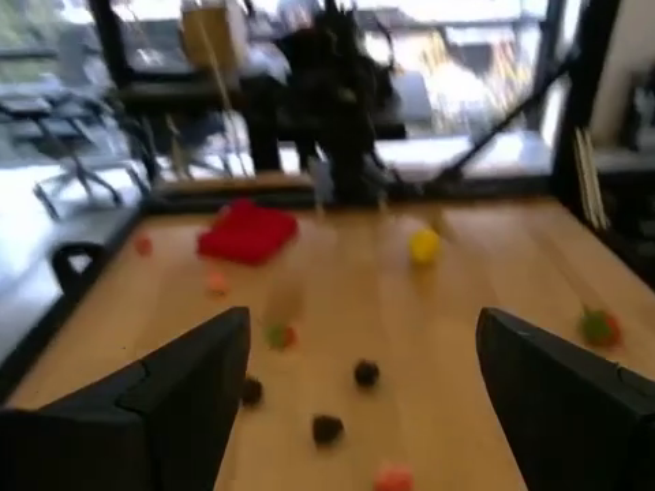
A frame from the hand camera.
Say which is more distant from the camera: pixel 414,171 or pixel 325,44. Pixel 414,171 is the farther one.
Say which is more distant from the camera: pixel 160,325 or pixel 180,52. Pixel 180,52 is the farther one.
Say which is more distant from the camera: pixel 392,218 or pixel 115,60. Pixel 115,60 is the farther one.
